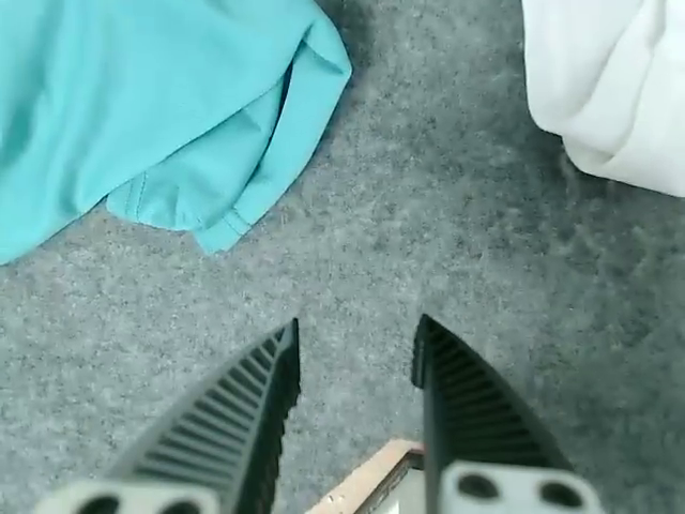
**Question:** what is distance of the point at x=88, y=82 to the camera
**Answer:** 19.1 centimetres

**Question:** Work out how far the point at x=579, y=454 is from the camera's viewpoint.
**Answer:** 23.3 centimetres

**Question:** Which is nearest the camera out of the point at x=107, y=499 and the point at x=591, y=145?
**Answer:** the point at x=107, y=499

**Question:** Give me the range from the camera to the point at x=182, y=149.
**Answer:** 20.1 centimetres

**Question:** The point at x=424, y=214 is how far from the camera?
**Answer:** 22.1 centimetres

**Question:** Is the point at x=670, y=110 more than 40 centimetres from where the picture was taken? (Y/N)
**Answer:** N

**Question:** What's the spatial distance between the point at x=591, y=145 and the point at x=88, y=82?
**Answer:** 20.9 centimetres

